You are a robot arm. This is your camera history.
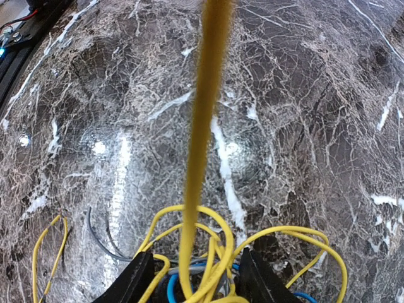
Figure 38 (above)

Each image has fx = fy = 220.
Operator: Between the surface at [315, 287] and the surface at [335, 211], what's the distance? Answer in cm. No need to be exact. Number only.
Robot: 4
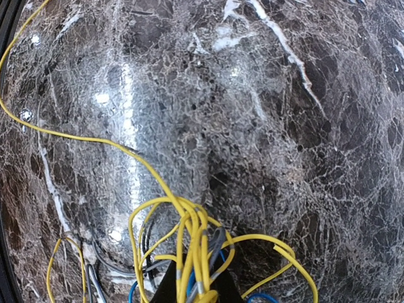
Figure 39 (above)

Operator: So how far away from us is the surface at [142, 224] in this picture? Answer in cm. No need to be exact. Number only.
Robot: 11
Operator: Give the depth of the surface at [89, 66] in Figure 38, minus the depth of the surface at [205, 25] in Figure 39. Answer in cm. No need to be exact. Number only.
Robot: 4
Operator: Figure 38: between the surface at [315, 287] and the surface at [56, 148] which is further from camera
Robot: surface at [56, 148]
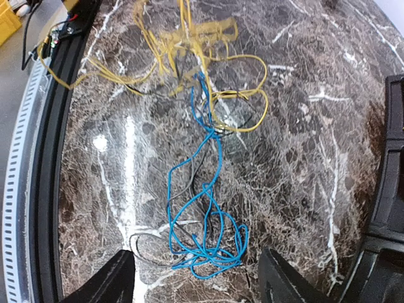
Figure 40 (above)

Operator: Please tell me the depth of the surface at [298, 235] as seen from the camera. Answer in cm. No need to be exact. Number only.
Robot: 20
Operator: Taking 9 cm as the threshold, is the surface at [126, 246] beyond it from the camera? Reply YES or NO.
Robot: YES
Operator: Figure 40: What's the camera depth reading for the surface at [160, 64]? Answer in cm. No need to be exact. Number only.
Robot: 29
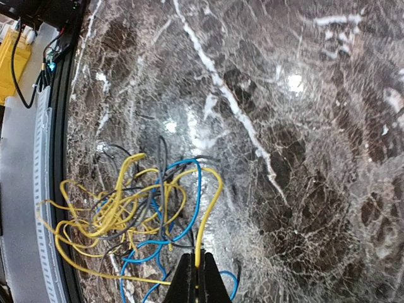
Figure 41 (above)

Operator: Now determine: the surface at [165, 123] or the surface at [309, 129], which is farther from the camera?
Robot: surface at [165, 123]
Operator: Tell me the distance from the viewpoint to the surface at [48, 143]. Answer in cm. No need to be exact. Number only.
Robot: 28
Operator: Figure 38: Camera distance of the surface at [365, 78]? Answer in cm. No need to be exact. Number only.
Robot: 14
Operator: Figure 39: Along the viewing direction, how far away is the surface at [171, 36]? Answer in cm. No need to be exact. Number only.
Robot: 12
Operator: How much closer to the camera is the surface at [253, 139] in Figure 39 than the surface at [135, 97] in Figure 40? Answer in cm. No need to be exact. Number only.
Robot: 17
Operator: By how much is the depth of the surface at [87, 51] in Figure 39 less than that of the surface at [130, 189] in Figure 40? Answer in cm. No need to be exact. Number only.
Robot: 11
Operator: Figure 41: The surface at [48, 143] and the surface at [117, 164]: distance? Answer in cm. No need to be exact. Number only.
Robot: 17
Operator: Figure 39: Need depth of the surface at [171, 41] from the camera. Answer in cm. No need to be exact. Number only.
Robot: 12
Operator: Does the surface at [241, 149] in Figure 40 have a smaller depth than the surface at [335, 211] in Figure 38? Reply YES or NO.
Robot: NO
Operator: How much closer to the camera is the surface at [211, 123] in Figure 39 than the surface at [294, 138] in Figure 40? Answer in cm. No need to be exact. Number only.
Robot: 13
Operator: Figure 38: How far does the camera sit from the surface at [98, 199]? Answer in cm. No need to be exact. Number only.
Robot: 11
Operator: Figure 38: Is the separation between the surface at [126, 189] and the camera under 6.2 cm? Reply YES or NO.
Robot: NO
